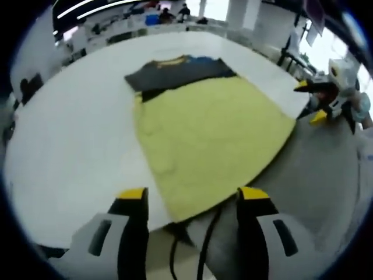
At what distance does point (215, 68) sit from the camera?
35.6 centimetres

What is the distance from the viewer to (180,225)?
0.431ft

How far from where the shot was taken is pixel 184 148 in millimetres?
195

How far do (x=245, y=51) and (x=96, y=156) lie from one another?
3.020 ft

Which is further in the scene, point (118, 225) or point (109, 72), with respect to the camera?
point (109, 72)

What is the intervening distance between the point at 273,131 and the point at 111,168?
1.060 feet

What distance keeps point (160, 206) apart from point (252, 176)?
0.475 feet

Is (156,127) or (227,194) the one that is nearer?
(227,194)

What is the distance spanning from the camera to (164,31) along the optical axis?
1648 mm

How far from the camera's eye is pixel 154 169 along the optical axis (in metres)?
0.17

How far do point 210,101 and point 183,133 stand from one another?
10.5cm

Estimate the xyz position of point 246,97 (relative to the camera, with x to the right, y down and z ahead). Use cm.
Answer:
(14.6, -10.2, 29.1)

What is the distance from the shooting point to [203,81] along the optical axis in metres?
0.31

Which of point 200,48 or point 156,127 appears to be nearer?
point 156,127

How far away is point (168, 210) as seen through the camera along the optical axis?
140mm

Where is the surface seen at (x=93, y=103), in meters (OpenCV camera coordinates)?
(-0.255, -0.084, 0.241)

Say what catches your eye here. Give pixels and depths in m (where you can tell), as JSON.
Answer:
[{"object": "black cable", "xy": [204, 251]}, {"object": "white table", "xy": [69, 146]}, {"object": "yellow template", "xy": [209, 140], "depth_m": 0.207}]

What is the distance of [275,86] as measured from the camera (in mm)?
378
